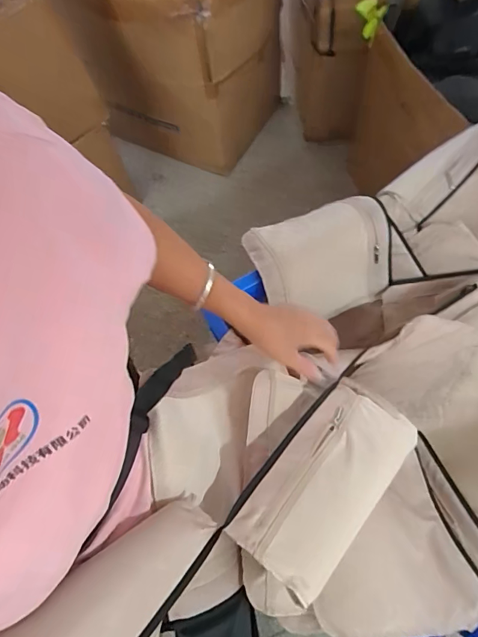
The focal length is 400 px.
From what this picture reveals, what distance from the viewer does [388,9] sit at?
979mm

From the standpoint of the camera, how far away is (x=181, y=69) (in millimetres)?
1098

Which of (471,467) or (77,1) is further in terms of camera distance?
(77,1)

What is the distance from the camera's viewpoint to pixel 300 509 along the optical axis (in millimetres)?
439

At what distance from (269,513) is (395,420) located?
0.812ft

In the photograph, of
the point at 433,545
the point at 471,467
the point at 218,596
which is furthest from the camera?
the point at 471,467

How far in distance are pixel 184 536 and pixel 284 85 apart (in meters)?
1.583

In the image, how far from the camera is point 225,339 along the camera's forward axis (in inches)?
25.33

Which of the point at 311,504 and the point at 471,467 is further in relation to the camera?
the point at 471,467

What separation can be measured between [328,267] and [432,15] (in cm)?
73.6

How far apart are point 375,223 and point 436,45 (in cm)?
53.7

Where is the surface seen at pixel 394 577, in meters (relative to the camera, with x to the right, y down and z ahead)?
(0.195, 0.324, 0.486)

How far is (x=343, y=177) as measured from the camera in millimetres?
1488

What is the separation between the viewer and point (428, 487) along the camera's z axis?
62.9cm

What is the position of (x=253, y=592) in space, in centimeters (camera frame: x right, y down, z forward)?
(1.8, 30.5, 44.9)

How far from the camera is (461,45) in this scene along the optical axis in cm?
86.1

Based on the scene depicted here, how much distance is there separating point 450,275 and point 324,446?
0.462m

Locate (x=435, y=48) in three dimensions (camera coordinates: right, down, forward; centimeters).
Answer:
(46.5, -63.4, 90.3)

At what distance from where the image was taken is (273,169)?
56.93 inches

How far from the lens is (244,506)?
0.429m

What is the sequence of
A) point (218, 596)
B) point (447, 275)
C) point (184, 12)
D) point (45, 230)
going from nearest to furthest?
1. point (45, 230)
2. point (218, 596)
3. point (447, 275)
4. point (184, 12)

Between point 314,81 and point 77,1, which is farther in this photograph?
point 314,81

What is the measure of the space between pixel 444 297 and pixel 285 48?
1.143 m
